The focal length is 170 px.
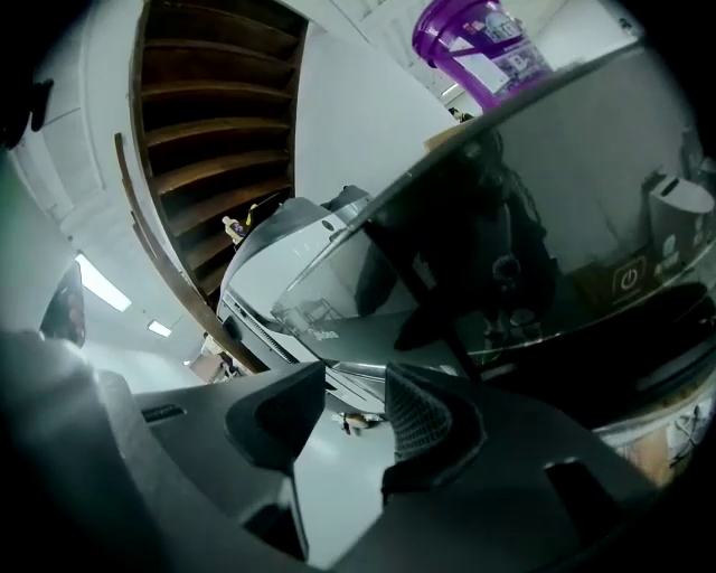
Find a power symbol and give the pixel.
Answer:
(630, 273)

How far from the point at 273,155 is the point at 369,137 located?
85.1cm

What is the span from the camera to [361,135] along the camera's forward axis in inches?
43.28

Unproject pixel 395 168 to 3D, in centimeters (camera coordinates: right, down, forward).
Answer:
(31.3, -90.9, 118.1)

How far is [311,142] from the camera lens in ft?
4.057

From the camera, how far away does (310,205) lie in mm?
600

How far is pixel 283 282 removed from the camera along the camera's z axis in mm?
441

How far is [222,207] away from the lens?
3.263 ft

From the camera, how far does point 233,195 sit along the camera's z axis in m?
1.078

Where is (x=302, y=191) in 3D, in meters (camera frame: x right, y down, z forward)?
(-0.556, -0.935, 1.584)

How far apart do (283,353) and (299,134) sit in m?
1.755

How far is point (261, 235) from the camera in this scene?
44.4cm

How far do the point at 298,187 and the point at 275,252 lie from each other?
1498 mm

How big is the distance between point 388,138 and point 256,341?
1.568 m

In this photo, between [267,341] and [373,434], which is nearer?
[267,341]

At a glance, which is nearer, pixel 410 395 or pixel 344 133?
pixel 410 395

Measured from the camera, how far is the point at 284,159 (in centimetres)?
129.4

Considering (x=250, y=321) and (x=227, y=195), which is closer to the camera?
(x=250, y=321)
